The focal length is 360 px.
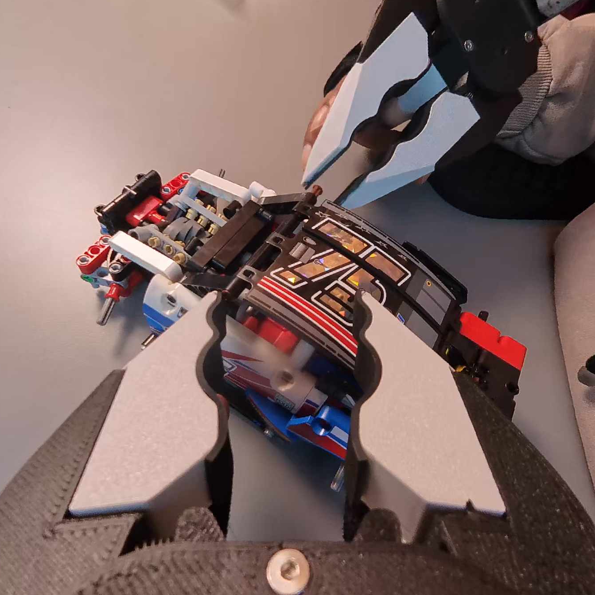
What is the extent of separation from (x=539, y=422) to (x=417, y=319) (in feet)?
0.450

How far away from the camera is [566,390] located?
0.244 metres

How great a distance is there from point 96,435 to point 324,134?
175 millimetres

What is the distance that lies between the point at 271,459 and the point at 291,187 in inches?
7.71

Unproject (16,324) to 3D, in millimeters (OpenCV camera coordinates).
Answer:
(-149, 16, 185)

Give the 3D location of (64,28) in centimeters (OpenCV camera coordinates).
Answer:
(-19.3, -21.9, 31.2)

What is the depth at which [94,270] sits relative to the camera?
0.610ft

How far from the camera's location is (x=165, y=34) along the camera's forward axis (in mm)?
339

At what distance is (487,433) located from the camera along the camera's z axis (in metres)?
0.074

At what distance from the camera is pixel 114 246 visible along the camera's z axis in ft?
0.578

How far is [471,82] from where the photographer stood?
21.2cm

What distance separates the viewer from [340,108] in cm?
19.3

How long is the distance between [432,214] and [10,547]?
1.019ft

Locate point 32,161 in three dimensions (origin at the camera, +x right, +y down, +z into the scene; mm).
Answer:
(-173, -87, 239)

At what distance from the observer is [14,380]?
6.76 inches

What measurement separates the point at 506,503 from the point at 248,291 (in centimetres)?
11.1

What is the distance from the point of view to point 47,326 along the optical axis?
0.189 m
